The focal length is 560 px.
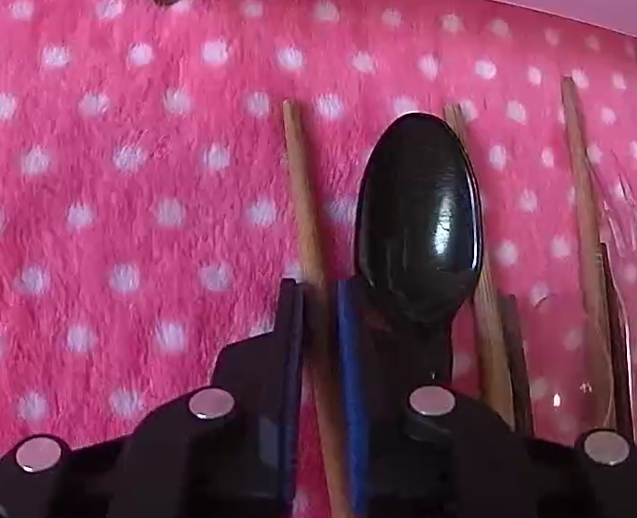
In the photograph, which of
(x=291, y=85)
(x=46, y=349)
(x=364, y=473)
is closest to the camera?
(x=364, y=473)

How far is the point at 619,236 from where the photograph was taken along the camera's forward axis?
167mm

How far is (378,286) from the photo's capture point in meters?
0.131

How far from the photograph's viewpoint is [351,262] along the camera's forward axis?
13.7 centimetres

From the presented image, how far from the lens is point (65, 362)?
113 mm

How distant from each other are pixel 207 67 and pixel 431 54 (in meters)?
0.066

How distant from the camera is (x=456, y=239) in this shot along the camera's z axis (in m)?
0.131

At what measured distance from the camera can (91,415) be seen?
4.45 inches

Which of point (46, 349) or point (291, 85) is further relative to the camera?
point (291, 85)

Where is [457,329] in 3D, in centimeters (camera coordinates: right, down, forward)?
(3.6, 1.9, 14.3)

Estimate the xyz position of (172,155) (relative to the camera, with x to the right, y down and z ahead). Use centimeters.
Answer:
(-3.4, -2.3, 12.6)

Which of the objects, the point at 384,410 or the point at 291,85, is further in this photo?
the point at 291,85

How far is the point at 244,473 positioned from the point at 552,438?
108 mm

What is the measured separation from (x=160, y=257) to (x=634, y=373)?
14.9 centimetres

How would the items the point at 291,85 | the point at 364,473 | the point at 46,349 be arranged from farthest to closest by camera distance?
the point at 291,85 → the point at 46,349 → the point at 364,473

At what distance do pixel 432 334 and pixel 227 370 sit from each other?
0.057 metres

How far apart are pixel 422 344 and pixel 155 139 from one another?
0.080 metres

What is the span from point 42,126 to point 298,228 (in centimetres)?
6.5

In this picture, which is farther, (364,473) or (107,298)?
(107,298)

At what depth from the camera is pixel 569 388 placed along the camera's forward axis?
152mm

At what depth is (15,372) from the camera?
0.356 ft

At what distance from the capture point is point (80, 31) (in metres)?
0.122

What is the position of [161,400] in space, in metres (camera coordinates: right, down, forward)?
(-0.034, 0.032, 0.119)
